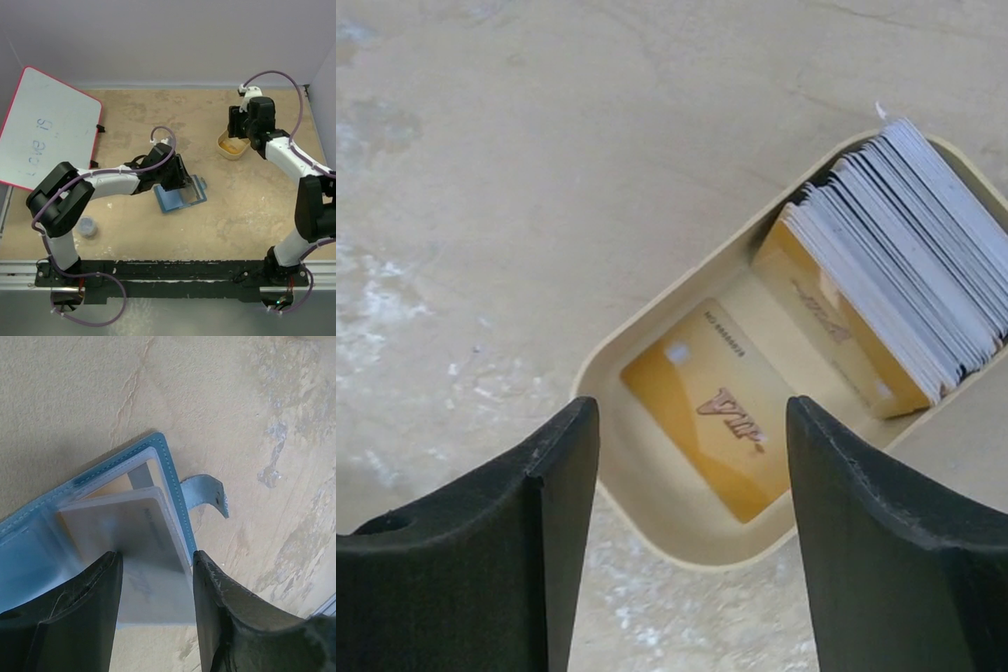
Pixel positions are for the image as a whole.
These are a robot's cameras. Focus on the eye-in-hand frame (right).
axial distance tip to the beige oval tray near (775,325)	3.8 inches.
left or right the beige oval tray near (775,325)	Right.
